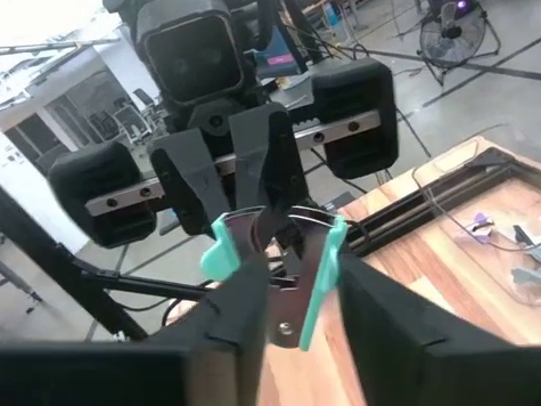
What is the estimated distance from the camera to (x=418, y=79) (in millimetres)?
3563

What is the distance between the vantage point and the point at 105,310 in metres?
0.632

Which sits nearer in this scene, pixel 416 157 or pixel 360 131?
pixel 360 131

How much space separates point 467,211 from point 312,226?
0.575m

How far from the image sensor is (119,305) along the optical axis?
2.100ft

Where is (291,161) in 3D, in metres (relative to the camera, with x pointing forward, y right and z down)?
(0.192, 0.011, -0.022)

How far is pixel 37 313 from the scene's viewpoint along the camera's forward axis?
3441 millimetres

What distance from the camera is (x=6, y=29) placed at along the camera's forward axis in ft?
12.697

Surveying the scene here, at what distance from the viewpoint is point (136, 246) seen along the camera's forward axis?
3.642 metres

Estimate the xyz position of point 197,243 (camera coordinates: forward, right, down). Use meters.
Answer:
(3.006, -0.593, 0.329)

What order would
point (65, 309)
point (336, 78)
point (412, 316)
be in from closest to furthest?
1. point (412, 316)
2. point (336, 78)
3. point (65, 309)

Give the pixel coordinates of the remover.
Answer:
(286, 266)

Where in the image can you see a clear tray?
(521, 244)

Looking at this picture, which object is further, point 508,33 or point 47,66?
point 47,66

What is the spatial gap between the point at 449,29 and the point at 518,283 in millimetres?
3546

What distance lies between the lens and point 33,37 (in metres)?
4.062

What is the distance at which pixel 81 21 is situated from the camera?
4347mm

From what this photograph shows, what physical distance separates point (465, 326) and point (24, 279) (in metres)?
4.826

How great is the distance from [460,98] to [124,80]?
403.0cm
